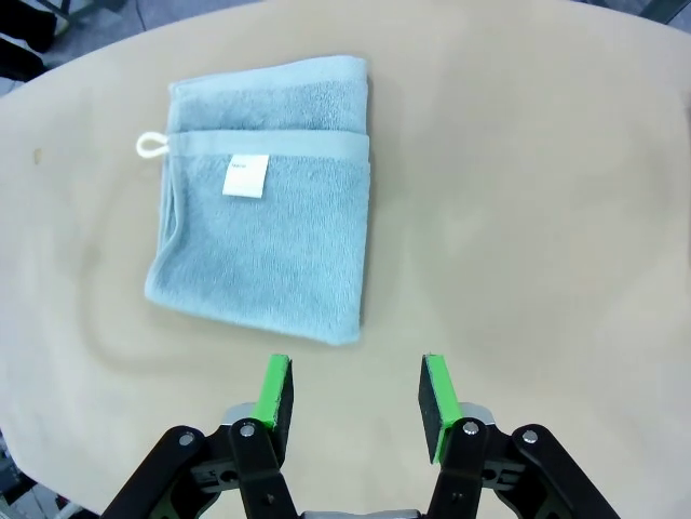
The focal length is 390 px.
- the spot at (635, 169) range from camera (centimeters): 24.2
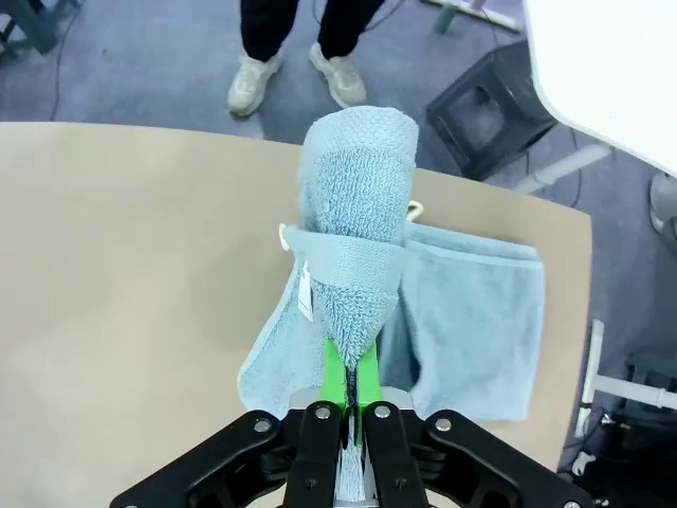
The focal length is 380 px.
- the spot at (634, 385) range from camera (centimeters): 102.7
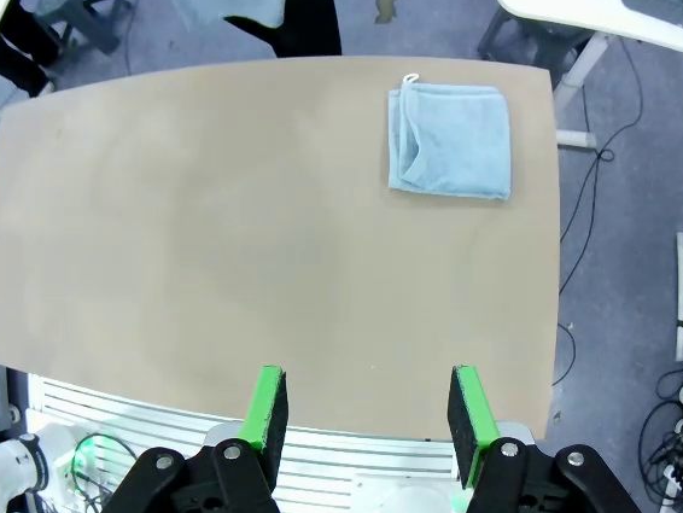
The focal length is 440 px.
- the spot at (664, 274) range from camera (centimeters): 136.0
